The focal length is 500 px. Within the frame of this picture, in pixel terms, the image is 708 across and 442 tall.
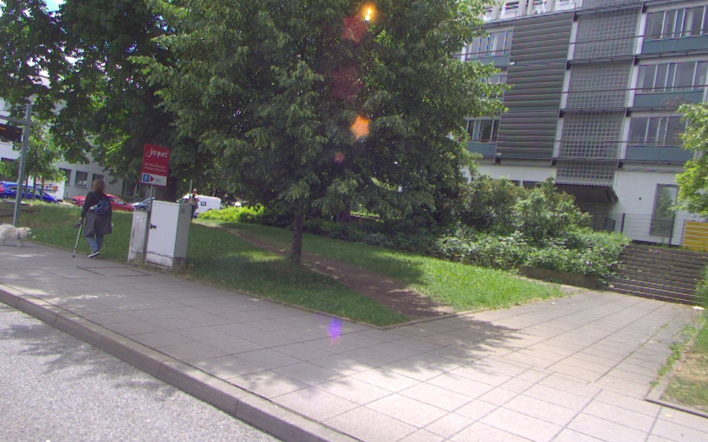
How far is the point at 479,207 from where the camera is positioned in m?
23.0

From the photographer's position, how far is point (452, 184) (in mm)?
23674

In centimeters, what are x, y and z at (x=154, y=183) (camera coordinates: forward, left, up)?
(1308, 528, 95)

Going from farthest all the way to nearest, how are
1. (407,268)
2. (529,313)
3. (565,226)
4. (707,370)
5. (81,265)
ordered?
1. (565,226)
2. (407,268)
3. (529,313)
4. (81,265)
5. (707,370)

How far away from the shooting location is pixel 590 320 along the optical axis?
10098 millimetres

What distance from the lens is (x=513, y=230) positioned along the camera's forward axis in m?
22.1

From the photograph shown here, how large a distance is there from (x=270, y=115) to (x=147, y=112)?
42.1ft

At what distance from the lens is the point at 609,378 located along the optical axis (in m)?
5.73

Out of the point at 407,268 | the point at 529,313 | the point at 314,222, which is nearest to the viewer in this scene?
the point at 529,313

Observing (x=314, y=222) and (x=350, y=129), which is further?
(x=314, y=222)

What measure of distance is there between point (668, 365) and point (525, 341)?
1734mm

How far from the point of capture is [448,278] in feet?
41.1

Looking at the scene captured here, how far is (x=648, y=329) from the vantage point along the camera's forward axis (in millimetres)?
9909

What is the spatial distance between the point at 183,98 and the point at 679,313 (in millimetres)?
12910

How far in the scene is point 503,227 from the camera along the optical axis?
2196 cm

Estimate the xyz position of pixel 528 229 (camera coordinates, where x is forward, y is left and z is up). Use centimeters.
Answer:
(2077, -702, -34)

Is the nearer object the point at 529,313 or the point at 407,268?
the point at 529,313

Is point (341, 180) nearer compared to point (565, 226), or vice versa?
point (341, 180)

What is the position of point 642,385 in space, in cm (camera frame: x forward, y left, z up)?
(558, -313, -173)

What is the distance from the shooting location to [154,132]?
17609mm

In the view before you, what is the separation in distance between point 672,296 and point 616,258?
2.61 m

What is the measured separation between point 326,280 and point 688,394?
6.08m

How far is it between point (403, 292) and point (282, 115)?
4.35 meters
